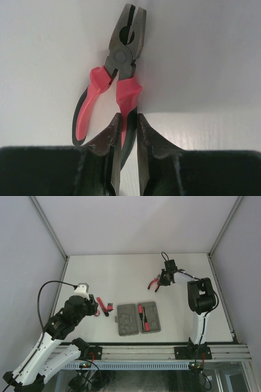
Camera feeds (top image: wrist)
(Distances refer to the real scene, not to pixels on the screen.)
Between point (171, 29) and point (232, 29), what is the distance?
0.137 feet

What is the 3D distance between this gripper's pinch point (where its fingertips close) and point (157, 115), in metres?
0.03

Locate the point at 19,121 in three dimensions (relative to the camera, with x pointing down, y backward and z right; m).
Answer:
(0.036, -0.238, -0.169)

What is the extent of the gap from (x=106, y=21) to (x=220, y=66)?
0.10m

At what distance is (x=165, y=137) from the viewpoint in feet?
0.52

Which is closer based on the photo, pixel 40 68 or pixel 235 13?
pixel 235 13

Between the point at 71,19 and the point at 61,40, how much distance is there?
24 millimetres

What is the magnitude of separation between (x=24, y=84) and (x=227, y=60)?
227 mm

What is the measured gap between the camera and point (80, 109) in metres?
0.16

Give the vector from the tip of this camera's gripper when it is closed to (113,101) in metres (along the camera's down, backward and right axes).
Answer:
(-0.014, -0.016, -0.017)

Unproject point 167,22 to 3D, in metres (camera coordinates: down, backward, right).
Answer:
(-0.058, -0.122, 0.028)

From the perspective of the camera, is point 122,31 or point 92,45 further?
point 92,45

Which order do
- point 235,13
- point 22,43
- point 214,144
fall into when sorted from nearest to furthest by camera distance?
point 235,13 → point 214,144 → point 22,43

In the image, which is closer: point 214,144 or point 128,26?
point 128,26

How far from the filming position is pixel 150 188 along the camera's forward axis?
6.6 centimetres

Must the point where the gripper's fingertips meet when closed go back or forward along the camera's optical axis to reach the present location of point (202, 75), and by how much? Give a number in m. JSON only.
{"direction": "back", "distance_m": 0.023}

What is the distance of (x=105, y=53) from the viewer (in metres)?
0.15

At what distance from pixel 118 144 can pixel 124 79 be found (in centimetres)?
6.5

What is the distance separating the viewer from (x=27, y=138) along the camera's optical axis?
247 mm

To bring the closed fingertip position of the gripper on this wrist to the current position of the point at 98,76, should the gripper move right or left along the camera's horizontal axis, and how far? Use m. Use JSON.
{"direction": "left", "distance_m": 0.027}

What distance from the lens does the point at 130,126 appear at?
142 mm

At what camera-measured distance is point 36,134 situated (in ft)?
0.77

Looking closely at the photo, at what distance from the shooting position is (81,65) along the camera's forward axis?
16.3 cm

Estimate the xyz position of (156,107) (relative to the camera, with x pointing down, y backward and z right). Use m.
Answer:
(0.009, -0.151, 0.023)

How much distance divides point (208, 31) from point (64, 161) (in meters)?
0.12

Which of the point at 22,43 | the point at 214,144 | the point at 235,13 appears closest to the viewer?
the point at 235,13

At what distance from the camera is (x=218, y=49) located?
0.12 metres
